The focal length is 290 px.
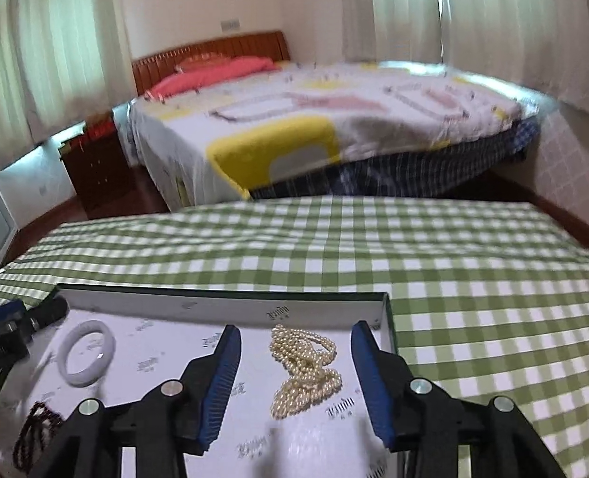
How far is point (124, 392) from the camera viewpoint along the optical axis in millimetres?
174

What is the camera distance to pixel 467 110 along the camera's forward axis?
748mm

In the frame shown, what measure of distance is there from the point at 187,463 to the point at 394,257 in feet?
0.77

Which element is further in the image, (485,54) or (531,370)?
(485,54)

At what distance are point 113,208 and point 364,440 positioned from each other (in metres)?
2.05

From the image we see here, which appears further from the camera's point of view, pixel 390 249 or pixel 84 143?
pixel 84 143

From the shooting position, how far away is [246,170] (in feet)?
1.38

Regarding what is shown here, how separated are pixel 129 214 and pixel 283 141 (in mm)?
1499

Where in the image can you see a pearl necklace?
[304,371]

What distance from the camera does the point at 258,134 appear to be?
427mm

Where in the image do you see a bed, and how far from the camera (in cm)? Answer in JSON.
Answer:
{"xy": [328, 124], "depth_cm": 46.2}

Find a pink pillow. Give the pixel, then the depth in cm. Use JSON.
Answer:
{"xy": [209, 74], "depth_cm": 171.5}

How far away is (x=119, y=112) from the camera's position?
1810 millimetres

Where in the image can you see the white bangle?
[87, 359]

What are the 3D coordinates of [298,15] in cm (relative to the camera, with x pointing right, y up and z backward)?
(3.1, 197.5, -201.6)

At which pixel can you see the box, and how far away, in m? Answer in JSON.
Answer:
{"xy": [218, 297], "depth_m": 0.209}

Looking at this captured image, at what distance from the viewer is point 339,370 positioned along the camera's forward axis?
180 mm

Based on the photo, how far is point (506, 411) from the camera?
0.05m

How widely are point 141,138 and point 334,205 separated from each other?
1.29 metres

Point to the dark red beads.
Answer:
(35, 433)

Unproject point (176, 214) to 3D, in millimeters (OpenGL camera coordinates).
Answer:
(-171, 38, -400)

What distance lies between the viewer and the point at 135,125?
1.52m

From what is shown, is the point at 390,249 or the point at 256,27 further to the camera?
the point at 256,27
